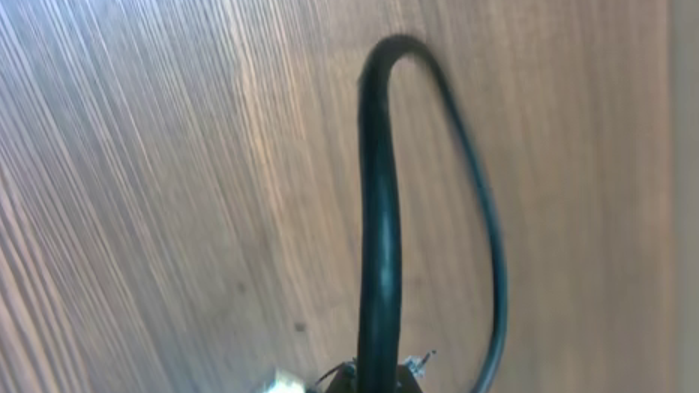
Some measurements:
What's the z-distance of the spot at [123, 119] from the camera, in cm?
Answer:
27.0 cm.
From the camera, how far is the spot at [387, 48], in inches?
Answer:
12.4 in.
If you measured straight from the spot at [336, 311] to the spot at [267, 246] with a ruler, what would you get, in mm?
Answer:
68 mm.
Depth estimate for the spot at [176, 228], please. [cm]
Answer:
28.7 cm.
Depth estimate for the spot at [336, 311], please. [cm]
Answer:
33.3 cm.
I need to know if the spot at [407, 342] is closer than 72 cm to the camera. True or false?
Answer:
True.
